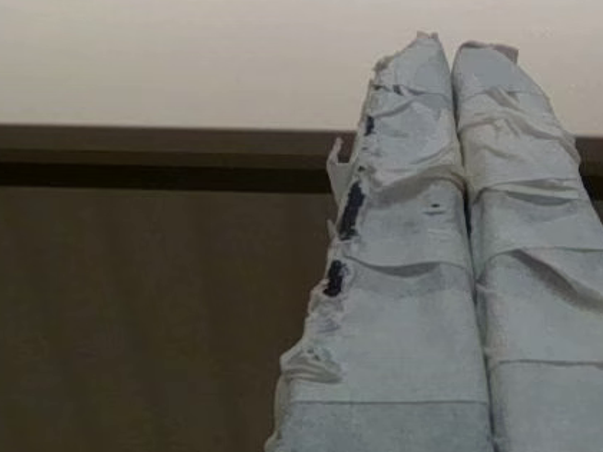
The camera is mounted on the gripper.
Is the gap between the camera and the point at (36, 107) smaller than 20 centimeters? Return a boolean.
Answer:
False
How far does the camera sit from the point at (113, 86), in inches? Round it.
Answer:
Around 16 inches
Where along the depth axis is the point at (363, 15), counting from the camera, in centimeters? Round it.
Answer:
Around 45 centimeters
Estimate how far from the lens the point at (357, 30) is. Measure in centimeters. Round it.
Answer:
Around 44 centimeters
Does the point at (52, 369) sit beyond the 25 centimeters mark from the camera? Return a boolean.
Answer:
True
